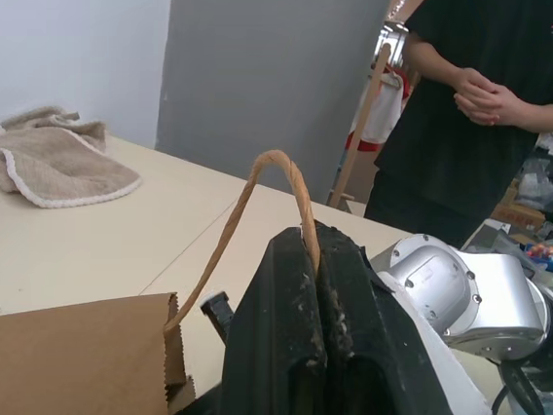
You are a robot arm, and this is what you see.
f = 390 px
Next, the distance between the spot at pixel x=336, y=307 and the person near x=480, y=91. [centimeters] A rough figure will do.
89 cm
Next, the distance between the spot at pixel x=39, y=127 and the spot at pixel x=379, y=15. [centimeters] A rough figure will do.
78 cm
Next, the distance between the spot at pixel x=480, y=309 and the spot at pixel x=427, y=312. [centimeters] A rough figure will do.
5 cm
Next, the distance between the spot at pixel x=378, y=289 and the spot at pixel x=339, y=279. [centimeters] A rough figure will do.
1 cm
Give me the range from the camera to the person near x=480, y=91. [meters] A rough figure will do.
0.80 m
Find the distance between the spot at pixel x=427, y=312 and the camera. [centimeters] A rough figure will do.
20 cm
